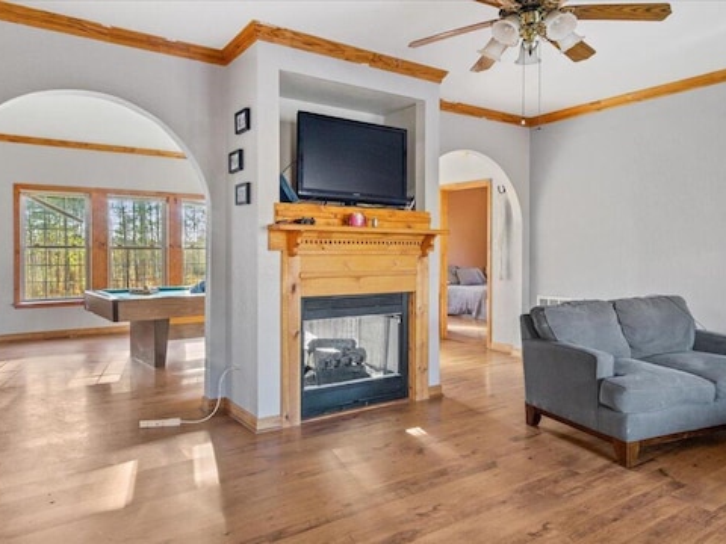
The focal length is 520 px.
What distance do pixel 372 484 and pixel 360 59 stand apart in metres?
2.92

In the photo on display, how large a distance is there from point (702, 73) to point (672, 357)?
250 cm

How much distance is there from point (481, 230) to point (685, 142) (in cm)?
602

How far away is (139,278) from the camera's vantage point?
766 cm

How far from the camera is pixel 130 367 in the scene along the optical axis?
528cm

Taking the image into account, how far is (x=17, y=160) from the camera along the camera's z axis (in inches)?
267

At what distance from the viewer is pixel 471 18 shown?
3.32m

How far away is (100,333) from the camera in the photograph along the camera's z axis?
7271 mm

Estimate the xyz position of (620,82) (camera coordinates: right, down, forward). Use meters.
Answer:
(2.27, -1.67, 4.64)

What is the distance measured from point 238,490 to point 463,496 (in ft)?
3.63

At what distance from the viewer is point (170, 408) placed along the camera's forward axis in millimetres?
3909

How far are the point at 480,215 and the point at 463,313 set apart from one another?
8.60 feet

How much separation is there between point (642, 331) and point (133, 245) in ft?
21.9

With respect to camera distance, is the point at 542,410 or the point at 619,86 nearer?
the point at 542,410

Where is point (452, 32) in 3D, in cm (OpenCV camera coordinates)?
(46, -122, 267)

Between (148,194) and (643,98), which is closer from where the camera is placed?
(643,98)

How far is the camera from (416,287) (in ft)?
13.8

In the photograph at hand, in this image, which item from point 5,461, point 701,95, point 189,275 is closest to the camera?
point 5,461

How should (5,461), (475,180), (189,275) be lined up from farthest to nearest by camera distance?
(189,275), (475,180), (5,461)

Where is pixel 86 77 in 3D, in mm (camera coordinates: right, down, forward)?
(-1818, -1279, 3417)

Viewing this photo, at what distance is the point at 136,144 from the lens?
729cm

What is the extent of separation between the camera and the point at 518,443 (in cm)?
326

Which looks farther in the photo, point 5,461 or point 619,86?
point 619,86
